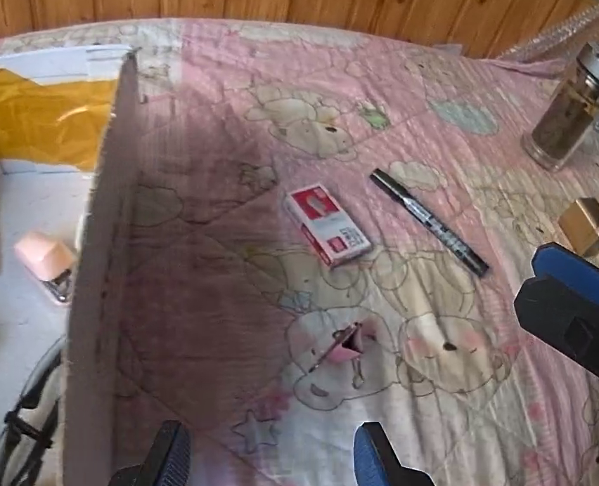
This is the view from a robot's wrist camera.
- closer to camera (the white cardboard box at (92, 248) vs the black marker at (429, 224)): the white cardboard box
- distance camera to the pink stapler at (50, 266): 229 millimetres
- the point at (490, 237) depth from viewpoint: 387 millimetres
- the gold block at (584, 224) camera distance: 402 millimetres
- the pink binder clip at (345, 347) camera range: 281 millimetres
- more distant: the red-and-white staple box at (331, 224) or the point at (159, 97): the point at (159, 97)
